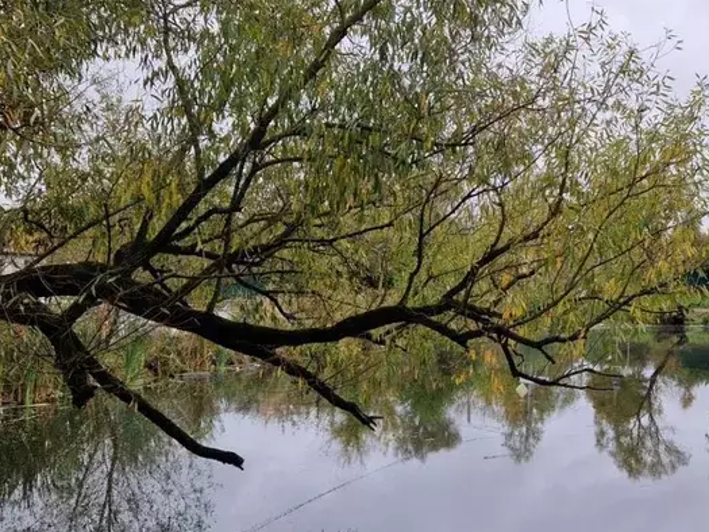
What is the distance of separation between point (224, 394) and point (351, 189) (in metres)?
10.1

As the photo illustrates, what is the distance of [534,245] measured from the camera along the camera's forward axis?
4.87m

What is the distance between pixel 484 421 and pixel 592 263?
688cm

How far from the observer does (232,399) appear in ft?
42.7

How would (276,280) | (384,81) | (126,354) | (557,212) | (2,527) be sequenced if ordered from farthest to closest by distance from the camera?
(126,354) → (2,527) → (276,280) → (557,212) → (384,81)

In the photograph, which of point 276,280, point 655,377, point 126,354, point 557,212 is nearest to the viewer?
point 557,212

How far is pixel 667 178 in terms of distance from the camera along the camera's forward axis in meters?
4.78

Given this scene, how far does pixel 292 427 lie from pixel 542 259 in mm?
6936

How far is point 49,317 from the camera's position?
422cm

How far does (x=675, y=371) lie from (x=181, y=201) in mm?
14767

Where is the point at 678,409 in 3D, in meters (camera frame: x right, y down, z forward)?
(4.75, 2.11, 12.23)

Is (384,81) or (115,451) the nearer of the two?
(384,81)

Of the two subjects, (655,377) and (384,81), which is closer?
(384,81)

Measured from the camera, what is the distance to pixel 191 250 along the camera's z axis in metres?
4.63

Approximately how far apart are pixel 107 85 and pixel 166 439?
6144 mm

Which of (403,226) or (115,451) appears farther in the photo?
(115,451)

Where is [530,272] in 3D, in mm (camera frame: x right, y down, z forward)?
(981, 34, 4748)

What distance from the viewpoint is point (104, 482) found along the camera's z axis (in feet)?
27.1

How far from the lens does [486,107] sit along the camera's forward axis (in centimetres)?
415

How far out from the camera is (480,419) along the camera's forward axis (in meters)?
11.6

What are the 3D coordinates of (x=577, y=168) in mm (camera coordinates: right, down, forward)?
(1232, -541, 4681)

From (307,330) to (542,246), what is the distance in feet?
4.63

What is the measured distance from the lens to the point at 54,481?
8.21 meters
